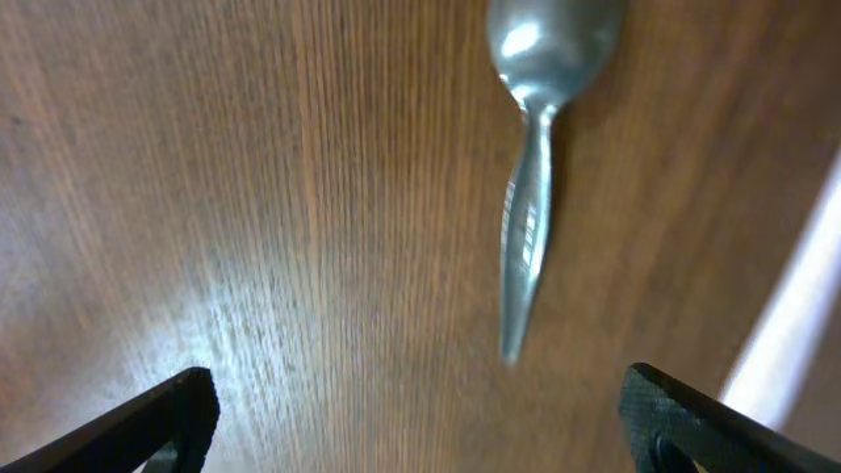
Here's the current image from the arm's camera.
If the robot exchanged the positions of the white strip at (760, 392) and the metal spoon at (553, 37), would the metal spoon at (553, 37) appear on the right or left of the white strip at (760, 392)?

Right

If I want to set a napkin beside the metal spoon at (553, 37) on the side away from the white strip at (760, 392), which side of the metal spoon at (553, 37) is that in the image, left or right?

Left

